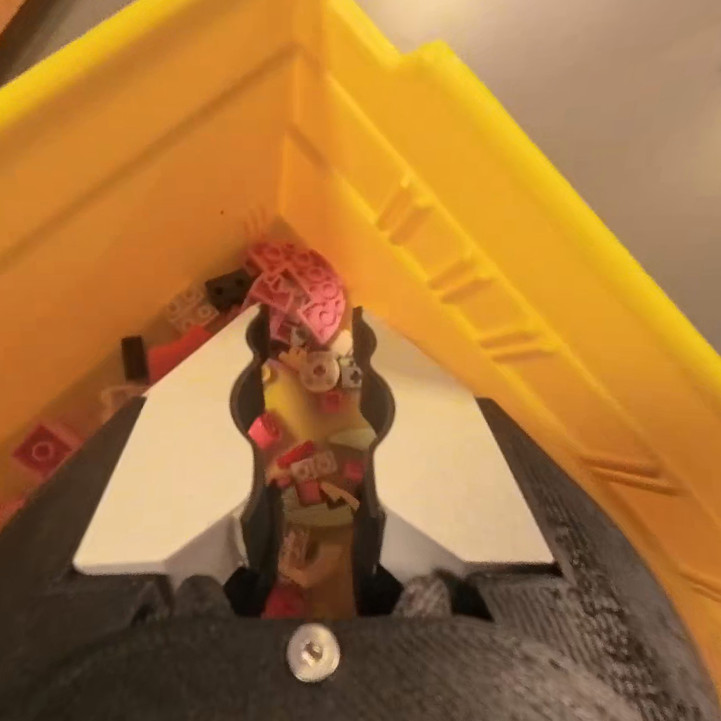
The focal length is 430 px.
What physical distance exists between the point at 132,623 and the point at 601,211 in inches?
9.00

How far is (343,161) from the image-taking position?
0.394 feet

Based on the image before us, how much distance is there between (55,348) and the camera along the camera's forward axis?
0.124 metres

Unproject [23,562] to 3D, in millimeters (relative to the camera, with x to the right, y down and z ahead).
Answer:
(-49, 29, 58)

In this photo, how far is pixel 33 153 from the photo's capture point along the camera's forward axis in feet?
0.235

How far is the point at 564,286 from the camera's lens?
96mm

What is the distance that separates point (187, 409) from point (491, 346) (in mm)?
86

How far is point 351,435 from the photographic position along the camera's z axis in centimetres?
16.6

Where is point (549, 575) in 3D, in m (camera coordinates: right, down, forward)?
(0.027, 0.031, 0.066)

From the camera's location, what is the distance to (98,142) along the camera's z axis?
80mm

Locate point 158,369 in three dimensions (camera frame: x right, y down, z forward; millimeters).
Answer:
(-72, 3, 147)

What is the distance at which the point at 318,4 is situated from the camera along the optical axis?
8.9cm

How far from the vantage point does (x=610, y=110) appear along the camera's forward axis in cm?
21.1

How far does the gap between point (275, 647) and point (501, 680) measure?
2.5 cm

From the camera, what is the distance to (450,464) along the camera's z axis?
0.268 ft

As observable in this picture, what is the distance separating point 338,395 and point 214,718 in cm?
12.6
